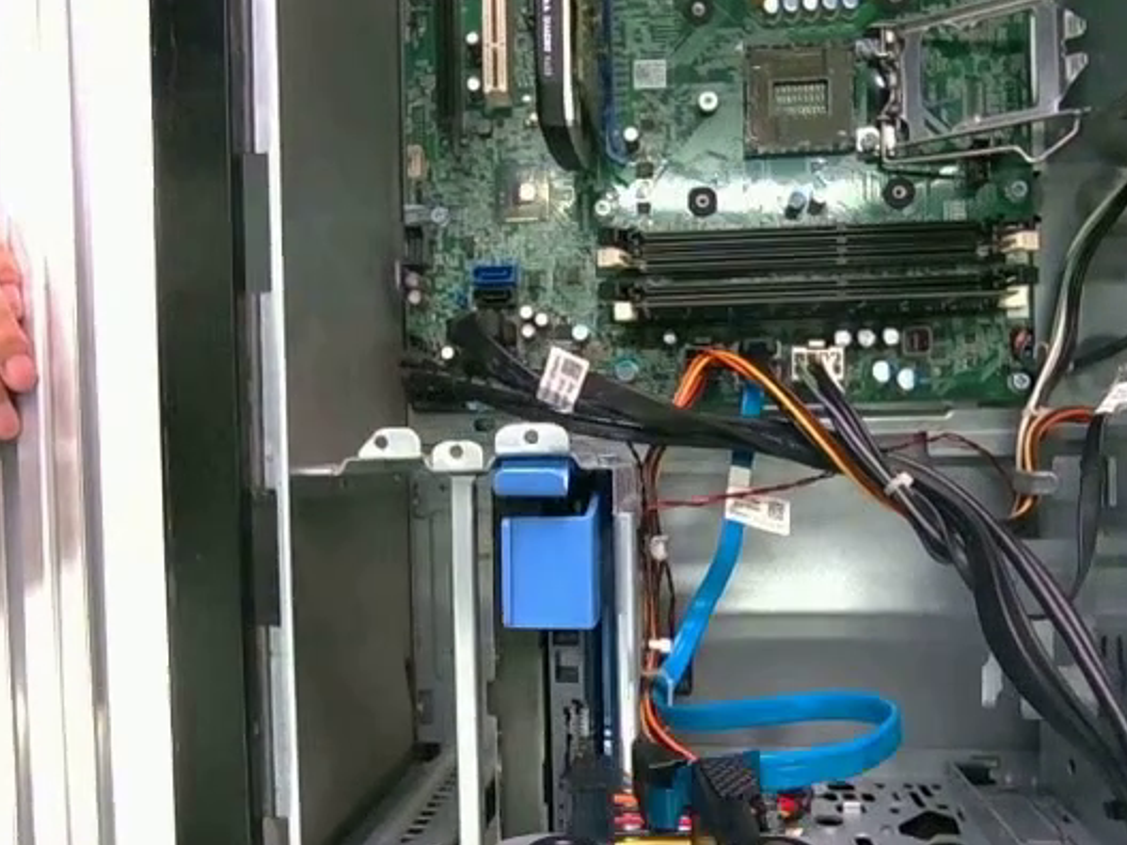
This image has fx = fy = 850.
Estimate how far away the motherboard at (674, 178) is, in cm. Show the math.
Actual size ~ 24.5 cm
Opposite edges: (404, 178), (1034, 178)
Apparent size = 1034 - 404 = 630 px
Depth = focal length * actual size / apparent size = 850 * 24.5 / 630 = 33.1 cm
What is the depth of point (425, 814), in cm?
27.1
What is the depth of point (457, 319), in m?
0.300
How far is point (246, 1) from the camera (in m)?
0.191
